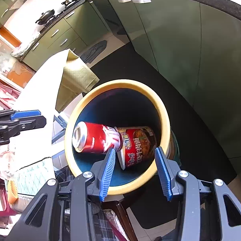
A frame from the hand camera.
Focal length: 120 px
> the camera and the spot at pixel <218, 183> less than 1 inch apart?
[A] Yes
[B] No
B
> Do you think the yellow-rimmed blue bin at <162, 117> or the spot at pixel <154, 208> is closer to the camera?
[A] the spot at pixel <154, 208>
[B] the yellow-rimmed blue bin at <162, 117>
B
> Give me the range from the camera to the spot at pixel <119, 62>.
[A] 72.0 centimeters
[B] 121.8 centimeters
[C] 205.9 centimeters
B
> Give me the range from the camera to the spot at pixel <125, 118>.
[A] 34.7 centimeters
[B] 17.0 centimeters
A
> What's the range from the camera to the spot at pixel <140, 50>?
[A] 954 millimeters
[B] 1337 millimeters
A
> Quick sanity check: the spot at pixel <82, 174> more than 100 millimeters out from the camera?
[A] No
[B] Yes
A
